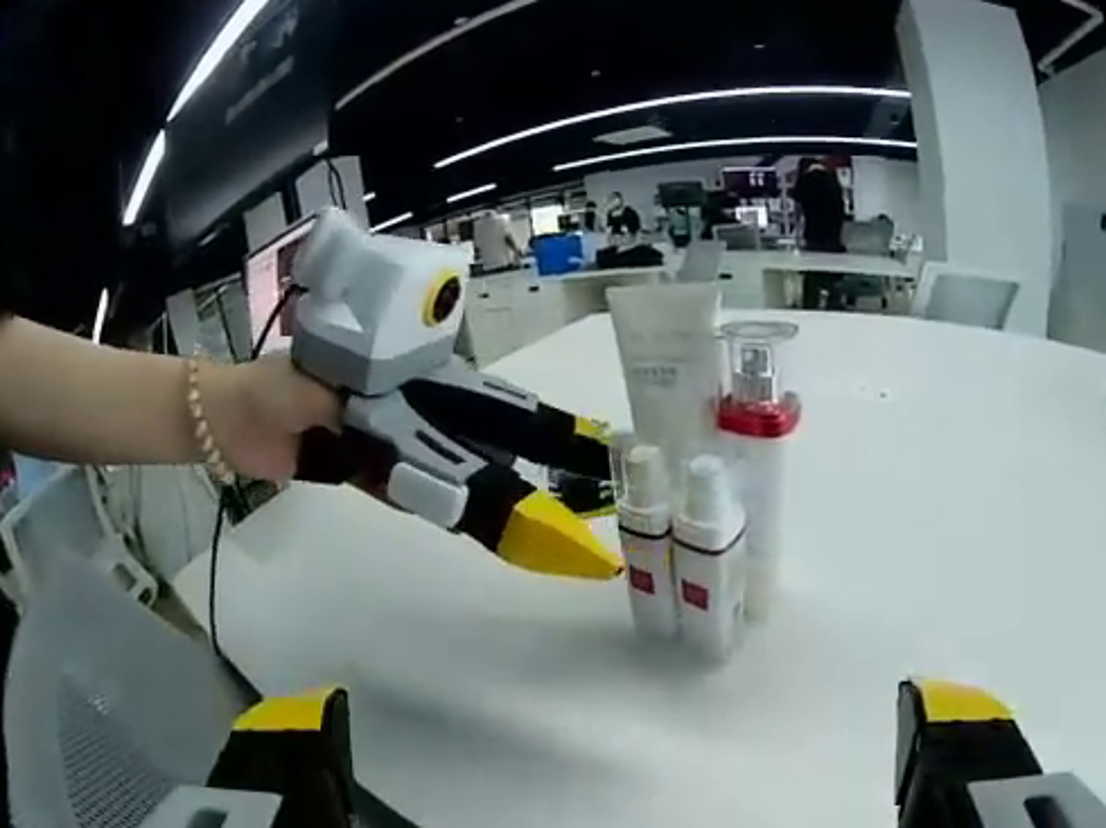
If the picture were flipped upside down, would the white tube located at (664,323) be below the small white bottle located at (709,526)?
yes
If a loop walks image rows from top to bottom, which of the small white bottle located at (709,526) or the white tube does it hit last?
the small white bottle
